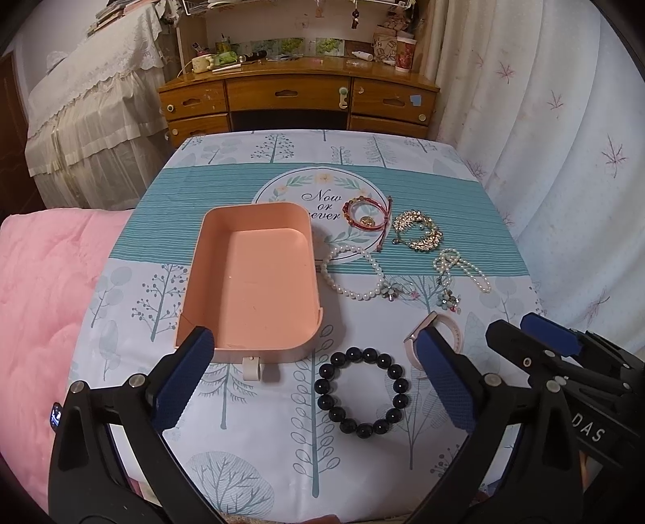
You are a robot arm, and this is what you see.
Not the pixel distance, the real one: how far is the empty peach box at 258,278 from the wooden desk at 298,101? No need to be exact.
Around 0.83 meters.
Which is the far one, the empty peach box at 258,278 or the tree-patterned cloth at 258,407?
The empty peach box.
distance from the tree-patterned cloth at 258,407 to pixel 345,391? No need to be exact.
Around 0.08 meters.
Which one is less deep in the scene, pixel 345,391 or the wooden desk at 298,101?
Pixel 345,391.
